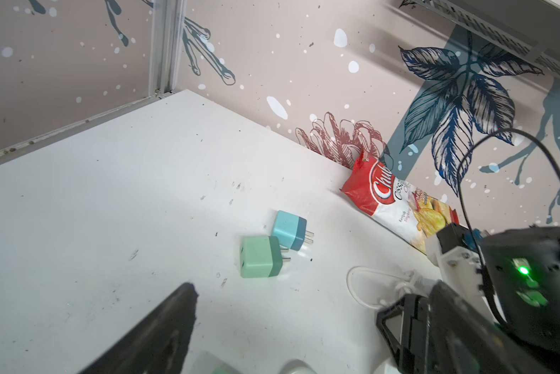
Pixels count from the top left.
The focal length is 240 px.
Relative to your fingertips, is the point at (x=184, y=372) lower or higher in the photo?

The point at (x=184, y=372) is lower in the photo.

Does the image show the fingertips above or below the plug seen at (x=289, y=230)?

The fingertips appear below the plug seen at (x=289, y=230) in the image.

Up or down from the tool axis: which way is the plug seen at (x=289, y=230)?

Go down.

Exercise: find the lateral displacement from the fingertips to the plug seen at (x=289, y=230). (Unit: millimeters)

It comes to 26 millimeters to the left.

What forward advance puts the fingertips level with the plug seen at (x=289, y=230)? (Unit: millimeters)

194 millimeters in the pointing direction.

